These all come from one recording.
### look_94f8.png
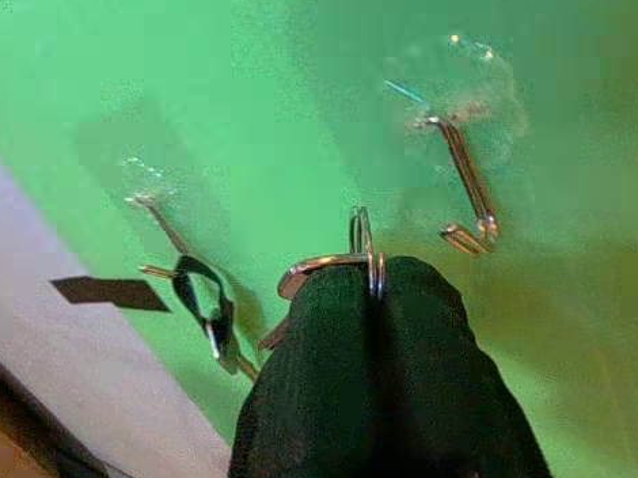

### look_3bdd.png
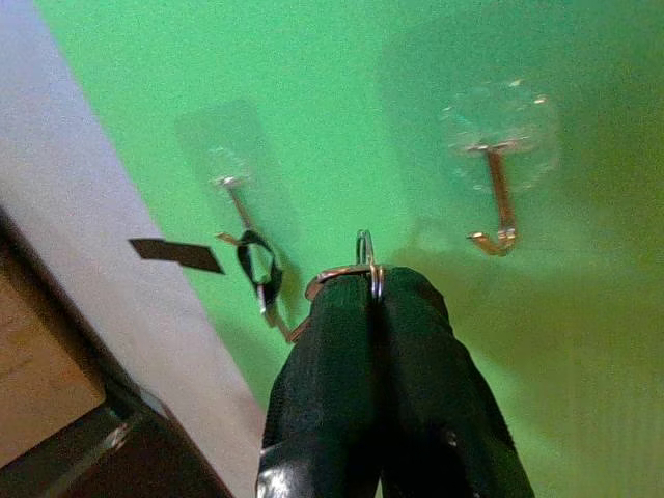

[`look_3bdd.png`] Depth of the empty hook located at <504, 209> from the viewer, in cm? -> 9.7
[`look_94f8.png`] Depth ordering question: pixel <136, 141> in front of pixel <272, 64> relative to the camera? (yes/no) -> No.
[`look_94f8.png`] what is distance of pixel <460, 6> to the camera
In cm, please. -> 7.9
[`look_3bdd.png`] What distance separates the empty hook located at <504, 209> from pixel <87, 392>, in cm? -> 67.5
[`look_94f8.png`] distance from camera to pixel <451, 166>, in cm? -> 9.8
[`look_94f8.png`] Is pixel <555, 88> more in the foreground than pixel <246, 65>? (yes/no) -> Yes.
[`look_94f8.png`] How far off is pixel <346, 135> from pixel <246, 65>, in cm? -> 2.5
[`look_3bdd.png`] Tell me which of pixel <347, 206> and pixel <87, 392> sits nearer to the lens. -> pixel <347, 206>
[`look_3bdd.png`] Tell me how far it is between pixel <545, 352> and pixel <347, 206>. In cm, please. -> 6.8
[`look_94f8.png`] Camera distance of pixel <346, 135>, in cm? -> 10.6
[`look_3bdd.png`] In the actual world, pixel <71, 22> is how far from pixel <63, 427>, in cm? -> 62.1
